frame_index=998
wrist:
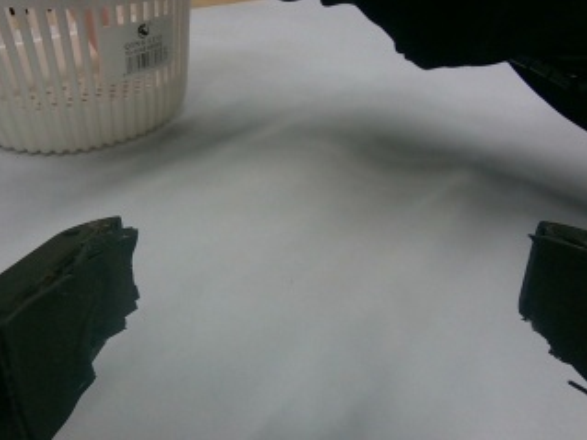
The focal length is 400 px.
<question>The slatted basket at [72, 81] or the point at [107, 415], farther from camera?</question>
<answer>the slatted basket at [72, 81]</answer>
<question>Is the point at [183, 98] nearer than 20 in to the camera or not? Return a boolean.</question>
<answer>true</answer>
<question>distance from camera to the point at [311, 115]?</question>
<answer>~12.8 in</answer>
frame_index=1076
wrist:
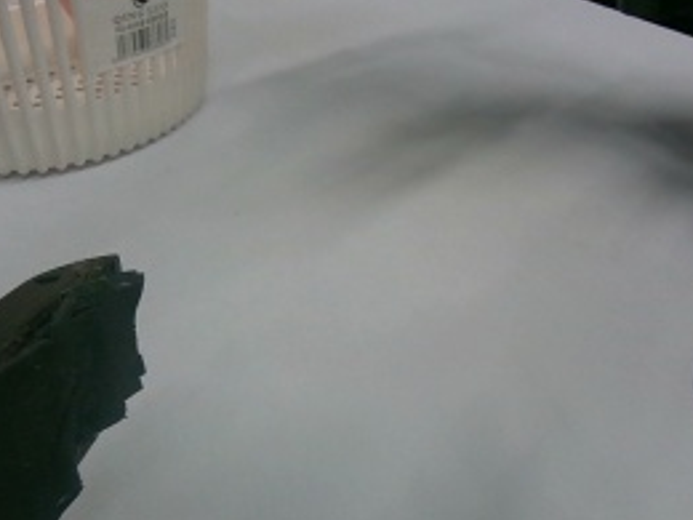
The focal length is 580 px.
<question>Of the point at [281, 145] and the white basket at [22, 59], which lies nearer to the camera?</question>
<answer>the white basket at [22, 59]</answer>
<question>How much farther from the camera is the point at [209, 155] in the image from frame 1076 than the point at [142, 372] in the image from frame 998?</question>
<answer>4.8 in</answer>
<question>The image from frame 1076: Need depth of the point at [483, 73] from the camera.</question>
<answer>~15.1 in</answer>
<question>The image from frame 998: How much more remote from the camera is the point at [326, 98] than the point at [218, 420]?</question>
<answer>~8.3 in</answer>
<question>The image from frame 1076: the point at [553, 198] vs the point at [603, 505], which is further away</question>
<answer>the point at [553, 198]</answer>
